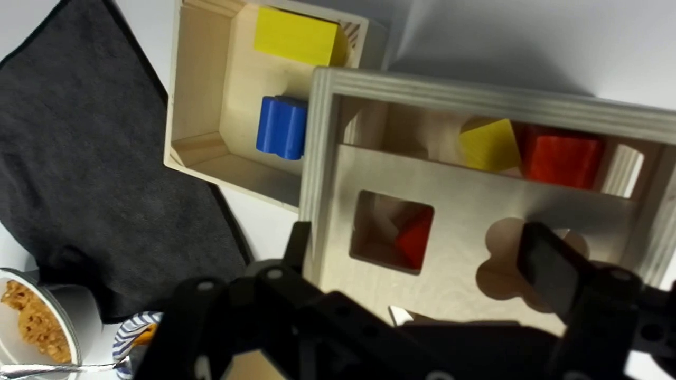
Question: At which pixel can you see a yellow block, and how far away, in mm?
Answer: (491, 144), 238 millimeters

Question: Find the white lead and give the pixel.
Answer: This image doesn't seem to have a white lead in it.

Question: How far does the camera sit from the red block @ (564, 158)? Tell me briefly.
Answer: Somewhere near 201 millimeters.

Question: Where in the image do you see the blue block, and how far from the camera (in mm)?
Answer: (280, 130), 288 millimeters

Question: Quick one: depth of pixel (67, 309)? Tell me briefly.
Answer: Maybe 400 millimeters.

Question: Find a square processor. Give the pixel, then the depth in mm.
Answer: I can't find the square processor in this picture.

